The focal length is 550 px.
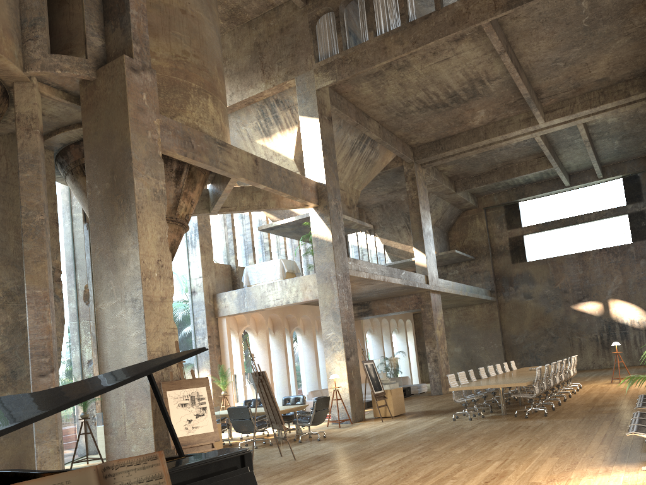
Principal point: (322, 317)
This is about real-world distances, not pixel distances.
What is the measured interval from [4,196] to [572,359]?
1493 cm

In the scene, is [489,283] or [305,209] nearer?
[305,209]

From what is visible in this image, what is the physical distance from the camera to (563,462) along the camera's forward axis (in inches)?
274

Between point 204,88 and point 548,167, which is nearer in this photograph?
point 204,88

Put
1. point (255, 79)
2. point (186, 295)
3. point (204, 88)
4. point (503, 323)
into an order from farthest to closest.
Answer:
point (186, 295) > point (503, 323) > point (255, 79) > point (204, 88)

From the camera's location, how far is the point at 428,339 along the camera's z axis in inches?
811

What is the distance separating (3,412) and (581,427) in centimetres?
978

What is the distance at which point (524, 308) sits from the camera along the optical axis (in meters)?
27.9

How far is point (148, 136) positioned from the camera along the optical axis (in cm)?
854

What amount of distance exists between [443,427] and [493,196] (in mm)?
20057

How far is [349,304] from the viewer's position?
14.7m

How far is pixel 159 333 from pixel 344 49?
32.6 ft

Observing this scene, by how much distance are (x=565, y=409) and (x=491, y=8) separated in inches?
356

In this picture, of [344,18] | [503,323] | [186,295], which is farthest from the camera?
[186,295]

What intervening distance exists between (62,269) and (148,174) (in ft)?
136

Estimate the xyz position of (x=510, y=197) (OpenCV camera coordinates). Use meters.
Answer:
(9.48, -6.05, 28.10)

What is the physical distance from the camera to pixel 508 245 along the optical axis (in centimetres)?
2842

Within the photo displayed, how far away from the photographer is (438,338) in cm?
2069

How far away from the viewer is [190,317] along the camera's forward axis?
186 feet

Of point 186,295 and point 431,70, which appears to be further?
point 186,295

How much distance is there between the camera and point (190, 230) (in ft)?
55.7

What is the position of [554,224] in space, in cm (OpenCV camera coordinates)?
(1140, -457, 2727)

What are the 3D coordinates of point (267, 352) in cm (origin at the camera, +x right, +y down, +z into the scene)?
(-186, 115, 1843)
